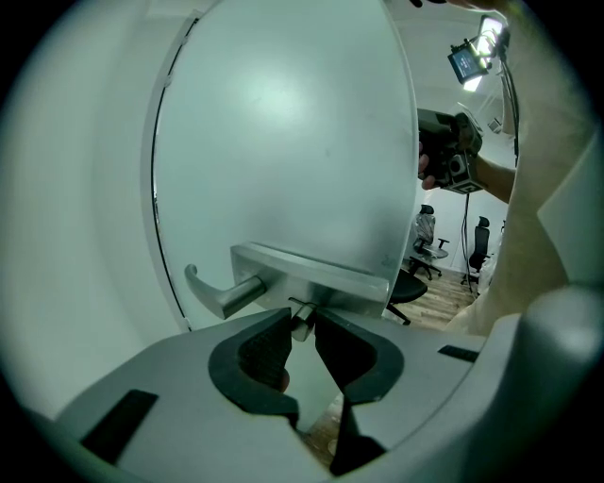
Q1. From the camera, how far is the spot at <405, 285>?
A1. 1.047 meters

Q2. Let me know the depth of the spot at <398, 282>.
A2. 1.088 meters

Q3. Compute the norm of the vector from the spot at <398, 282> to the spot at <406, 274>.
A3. 0.217 meters

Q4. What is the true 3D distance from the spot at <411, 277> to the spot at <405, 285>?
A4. 0.202 meters

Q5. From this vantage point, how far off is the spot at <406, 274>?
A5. 1.208 meters

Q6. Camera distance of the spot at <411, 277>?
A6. 1.158 meters

